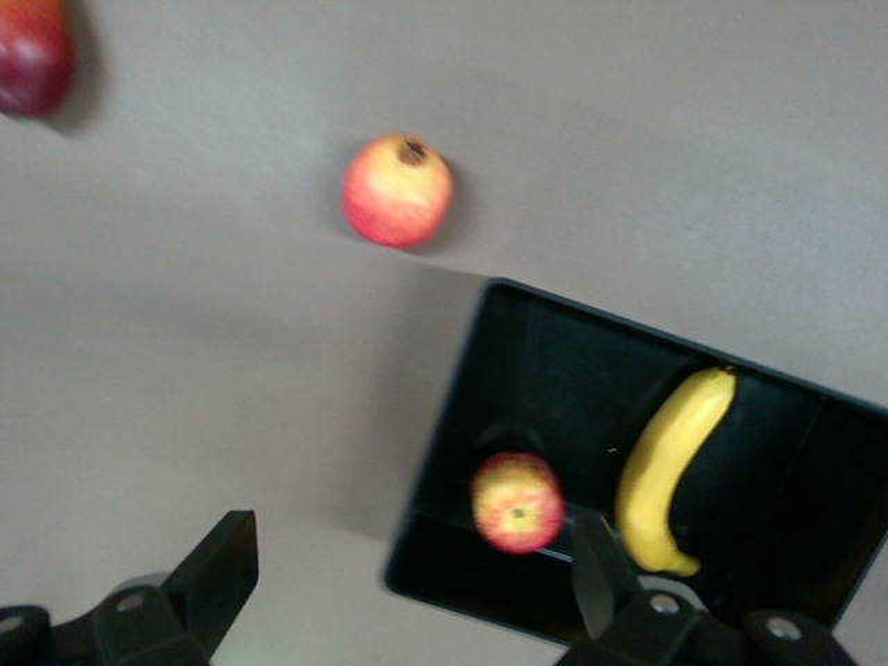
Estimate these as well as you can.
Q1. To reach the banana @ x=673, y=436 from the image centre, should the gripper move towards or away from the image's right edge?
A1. Towards

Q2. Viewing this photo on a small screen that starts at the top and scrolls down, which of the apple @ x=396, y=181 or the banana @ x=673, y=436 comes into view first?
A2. The apple

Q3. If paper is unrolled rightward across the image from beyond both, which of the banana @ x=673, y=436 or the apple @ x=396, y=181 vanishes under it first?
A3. The apple

